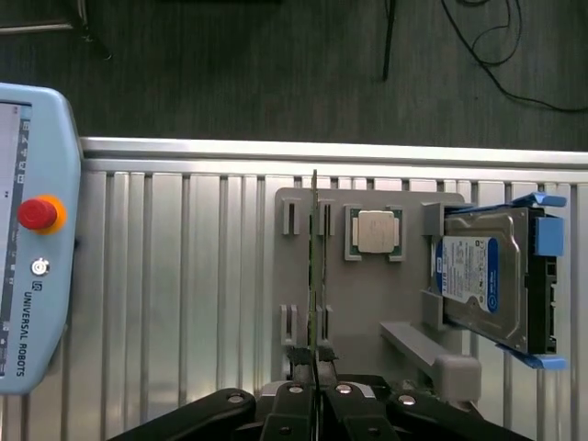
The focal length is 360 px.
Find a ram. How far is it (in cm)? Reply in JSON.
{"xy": [315, 266], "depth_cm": 37.6}
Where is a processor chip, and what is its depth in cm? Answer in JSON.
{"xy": [373, 231], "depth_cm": 37.6}
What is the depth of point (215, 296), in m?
0.384
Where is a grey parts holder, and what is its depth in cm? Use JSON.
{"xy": [367, 317], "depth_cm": 38.6}
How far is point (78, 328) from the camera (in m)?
0.374
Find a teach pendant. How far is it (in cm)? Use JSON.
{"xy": [32, 238], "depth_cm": 34.3}
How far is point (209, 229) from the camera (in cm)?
38.5
